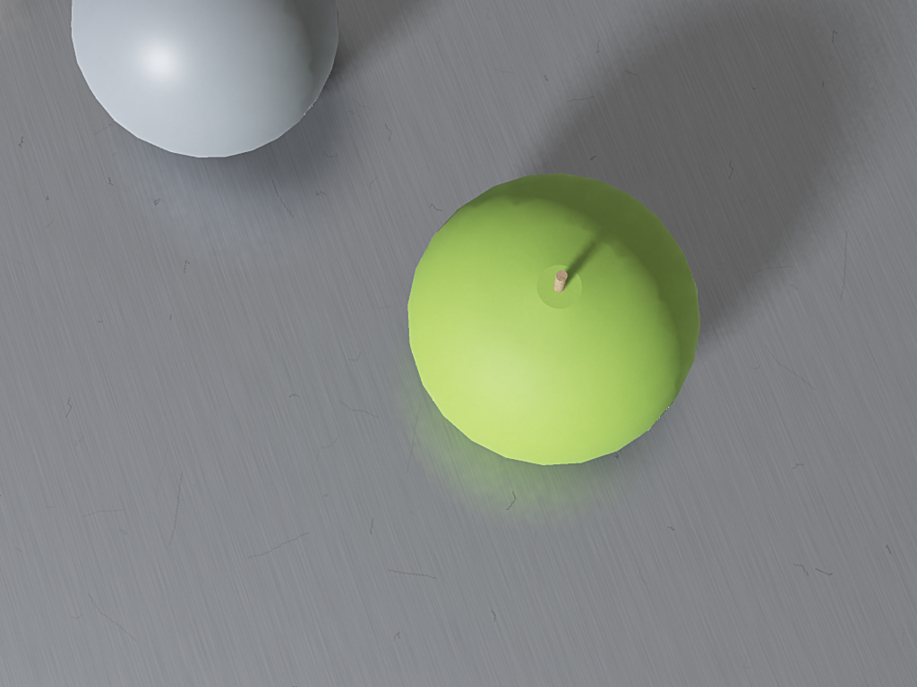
Q1. I want to know how far the spot at (635, 339) is from the camera. I need it in millimetres. Return JSON.
A1. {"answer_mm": 373}

Q2. Guess how far the spot at (485, 288) is from the lens. I need it in millimetres. Return JSON.
A2. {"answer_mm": 374}

Q3. Tell me: the spot at (520, 236) or the spot at (886, 273), which is nearer the camera? Return JSON.
A3. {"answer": "spot at (520, 236)"}

Q4. Estimate the camera's range to the spot at (583, 87). I need it in millimetres. Return JSON.
A4. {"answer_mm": 449}

Q5. In this image, is the spot at (540, 653) over 710 mm away from the camera? Return JSON.
A5. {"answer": false}

Q6. what depth is the spot at (128, 49) at
I need it in millimetres. Return JSON.
A6. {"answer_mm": 391}

Q7. What's the as-the-crow-flies distance from the spot at (583, 87) to the spot at (635, 339) (millimetres)? Return JSON.
A7. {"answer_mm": 103}

